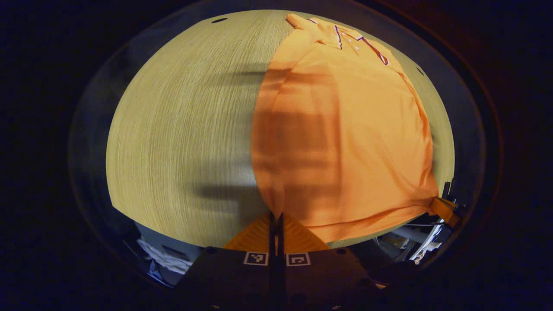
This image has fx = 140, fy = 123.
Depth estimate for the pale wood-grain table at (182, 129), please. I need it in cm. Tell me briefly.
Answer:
Around 15.2 cm.
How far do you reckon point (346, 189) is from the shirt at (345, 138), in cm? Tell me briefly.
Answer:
It's about 7.6 cm.
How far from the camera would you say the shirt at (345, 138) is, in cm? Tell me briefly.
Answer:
I'd estimate 16.1 cm.
